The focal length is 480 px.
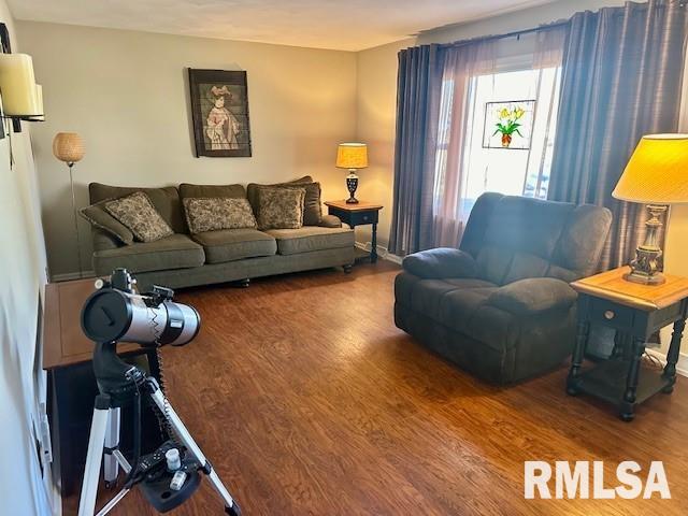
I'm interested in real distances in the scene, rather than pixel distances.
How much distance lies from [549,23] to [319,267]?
275 centimetres

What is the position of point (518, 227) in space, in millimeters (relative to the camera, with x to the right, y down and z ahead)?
(1155, -203, 3184)

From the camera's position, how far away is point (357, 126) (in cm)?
562

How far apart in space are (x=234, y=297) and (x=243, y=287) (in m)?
0.25

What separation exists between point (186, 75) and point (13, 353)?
3872 millimetres

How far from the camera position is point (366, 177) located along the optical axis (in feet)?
18.2

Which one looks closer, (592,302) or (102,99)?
(592,302)

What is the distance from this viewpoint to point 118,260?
12.4ft

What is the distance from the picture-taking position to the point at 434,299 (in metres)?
2.95

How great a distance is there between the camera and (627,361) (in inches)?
110

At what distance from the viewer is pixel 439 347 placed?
298 cm

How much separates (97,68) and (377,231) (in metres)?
3.19

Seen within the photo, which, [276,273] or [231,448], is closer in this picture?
[231,448]

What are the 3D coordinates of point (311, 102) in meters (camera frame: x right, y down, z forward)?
(-0.36, -1.72, 5.34)

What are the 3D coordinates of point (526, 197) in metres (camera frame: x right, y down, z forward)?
(1.26, -0.42, 3.32)

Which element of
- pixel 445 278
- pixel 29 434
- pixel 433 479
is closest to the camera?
pixel 29 434

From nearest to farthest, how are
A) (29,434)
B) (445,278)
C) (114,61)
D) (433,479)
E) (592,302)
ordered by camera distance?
(29,434), (433,479), (592,302), (445,278), (114,61)

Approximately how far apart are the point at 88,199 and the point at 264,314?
7.00 feet

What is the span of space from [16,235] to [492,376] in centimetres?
241

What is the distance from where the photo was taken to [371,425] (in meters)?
2.34

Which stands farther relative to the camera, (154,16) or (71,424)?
(154,16)

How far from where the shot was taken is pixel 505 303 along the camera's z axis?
2.60m

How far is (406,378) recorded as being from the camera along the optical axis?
277cm
